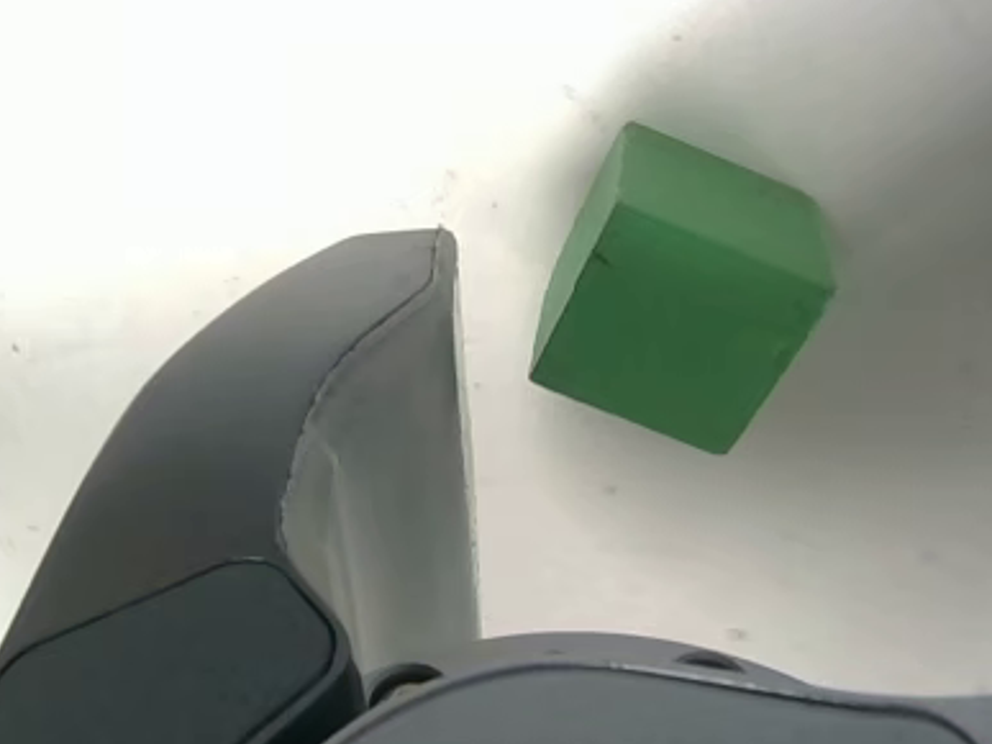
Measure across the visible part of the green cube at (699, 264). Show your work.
Physical size ≈ 5.3 cm
Edges: (633, 422), (741, 167)
Size in pixels = √((741 - 633)² + (422 - 167)²) = 277 px
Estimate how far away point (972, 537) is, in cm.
23.3
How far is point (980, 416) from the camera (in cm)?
21.6
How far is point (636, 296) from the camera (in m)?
0.171
